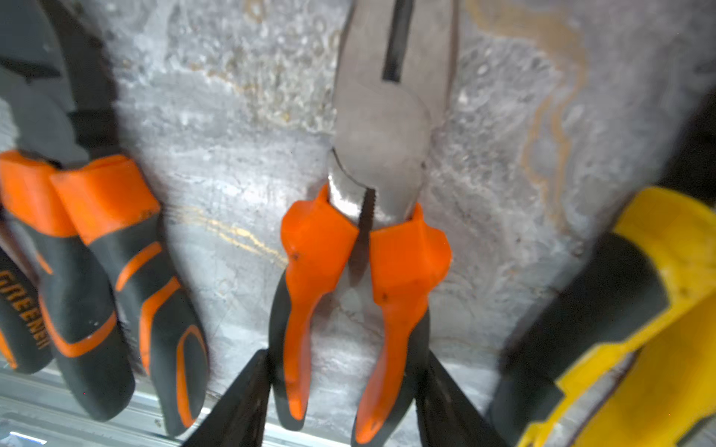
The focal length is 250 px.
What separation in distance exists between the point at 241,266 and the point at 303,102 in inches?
2.33

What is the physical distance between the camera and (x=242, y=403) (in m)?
0.076

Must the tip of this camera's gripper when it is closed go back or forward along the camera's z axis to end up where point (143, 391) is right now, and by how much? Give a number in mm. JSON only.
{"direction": "forward", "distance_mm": 44}

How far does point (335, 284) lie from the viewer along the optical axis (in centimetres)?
7.2

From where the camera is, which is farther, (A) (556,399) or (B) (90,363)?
(B) (90,363)

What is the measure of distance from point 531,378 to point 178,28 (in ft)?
0.458

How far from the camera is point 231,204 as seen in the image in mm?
83

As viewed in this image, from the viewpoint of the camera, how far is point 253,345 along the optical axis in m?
0.111

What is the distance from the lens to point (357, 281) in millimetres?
89

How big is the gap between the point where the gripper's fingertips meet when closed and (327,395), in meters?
0.037

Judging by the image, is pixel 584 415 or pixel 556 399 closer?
pixel 556 399

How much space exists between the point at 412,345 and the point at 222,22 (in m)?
0.096

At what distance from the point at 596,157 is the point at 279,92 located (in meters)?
0.084

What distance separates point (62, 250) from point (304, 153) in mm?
85

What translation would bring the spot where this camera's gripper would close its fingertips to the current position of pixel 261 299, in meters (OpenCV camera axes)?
(-0.034, -0.022, 0.004)

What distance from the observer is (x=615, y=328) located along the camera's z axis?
0.065 meters

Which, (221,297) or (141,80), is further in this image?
(221,297)

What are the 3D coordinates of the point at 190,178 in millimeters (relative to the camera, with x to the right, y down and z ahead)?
(-50, -13, 81)

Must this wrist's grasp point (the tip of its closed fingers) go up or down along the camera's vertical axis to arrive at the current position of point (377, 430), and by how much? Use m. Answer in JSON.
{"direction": "down", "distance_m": 0.021}

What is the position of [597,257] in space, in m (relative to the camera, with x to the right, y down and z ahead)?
(0.069, 0.009, 0.068)

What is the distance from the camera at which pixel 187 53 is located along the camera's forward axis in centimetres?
6.6

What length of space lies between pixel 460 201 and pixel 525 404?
0.068 m

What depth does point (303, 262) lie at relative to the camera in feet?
0.222

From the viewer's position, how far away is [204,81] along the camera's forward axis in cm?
6.9

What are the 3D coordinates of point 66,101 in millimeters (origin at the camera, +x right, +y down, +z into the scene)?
(-71, -28, 64)
